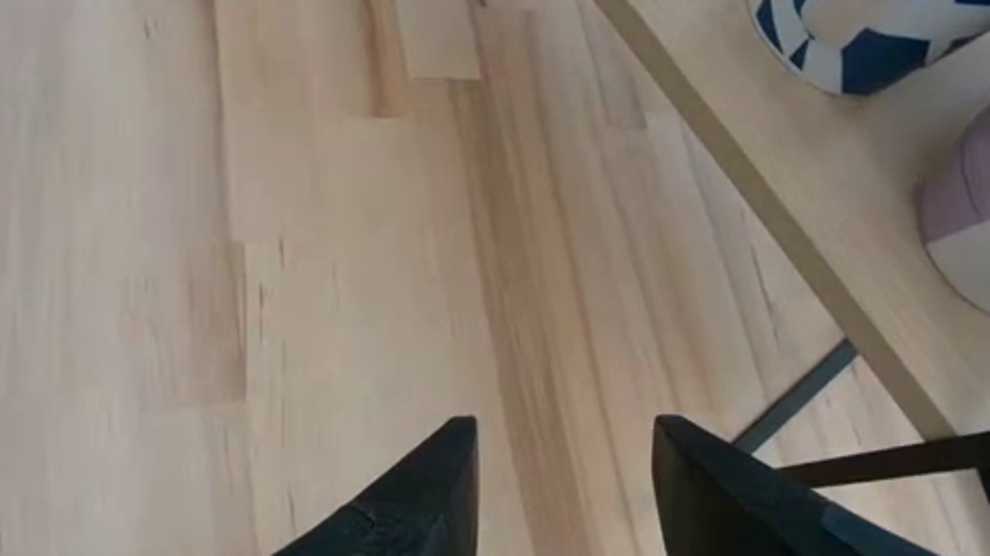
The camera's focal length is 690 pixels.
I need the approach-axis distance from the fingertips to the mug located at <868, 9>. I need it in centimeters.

12.2 centimeters

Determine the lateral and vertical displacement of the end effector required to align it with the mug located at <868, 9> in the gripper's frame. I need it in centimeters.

right by 9.4 centimeters and up by 7.2 centimeters

